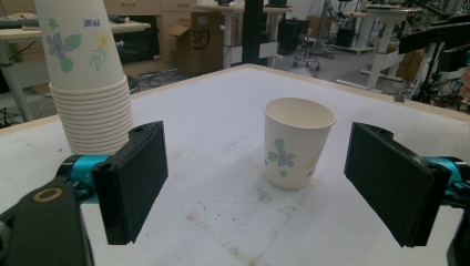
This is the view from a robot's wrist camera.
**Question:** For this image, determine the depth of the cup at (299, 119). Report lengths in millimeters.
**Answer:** 267 mm.

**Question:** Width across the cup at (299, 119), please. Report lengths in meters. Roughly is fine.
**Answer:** 0.06 m.

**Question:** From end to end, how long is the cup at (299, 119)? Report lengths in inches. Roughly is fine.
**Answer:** 4 in.

